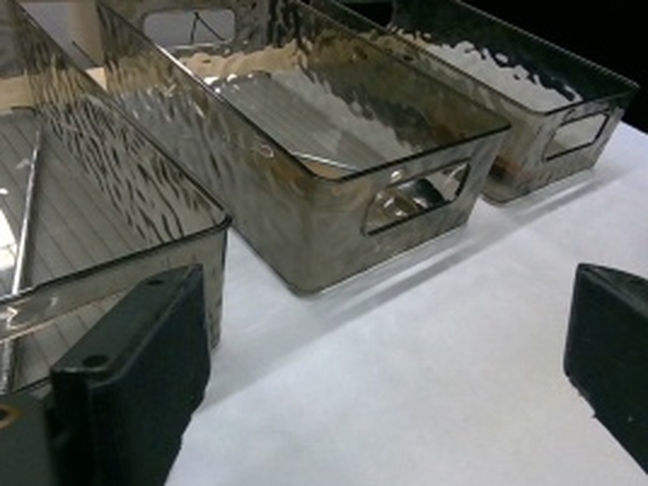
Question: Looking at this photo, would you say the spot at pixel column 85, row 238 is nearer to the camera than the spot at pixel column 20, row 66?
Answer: yes

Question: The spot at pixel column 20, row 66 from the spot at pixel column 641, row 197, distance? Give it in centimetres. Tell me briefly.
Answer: Roughly 48.9 cm.

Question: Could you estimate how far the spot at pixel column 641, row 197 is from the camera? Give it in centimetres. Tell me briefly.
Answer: Roughly 43.6 cm from the viewpoint.

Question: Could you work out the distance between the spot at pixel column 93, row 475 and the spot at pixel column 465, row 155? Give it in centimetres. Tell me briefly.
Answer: Approximately 26.5 cm.

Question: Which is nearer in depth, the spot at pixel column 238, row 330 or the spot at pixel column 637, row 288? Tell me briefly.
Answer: The closer one is the spot at pixel column 637, row 288.

